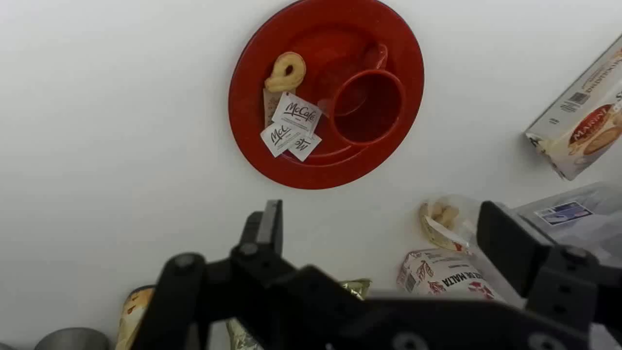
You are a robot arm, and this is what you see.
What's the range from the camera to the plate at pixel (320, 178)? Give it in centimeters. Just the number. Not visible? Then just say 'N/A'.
52.9
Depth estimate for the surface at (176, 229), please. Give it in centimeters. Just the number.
51.8
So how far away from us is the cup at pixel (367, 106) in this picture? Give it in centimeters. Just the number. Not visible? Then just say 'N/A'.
47.4
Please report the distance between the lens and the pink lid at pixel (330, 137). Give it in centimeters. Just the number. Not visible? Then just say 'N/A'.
N/A
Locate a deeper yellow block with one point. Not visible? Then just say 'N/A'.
N/A
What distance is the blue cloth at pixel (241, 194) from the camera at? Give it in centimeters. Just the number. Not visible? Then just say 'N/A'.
N/A
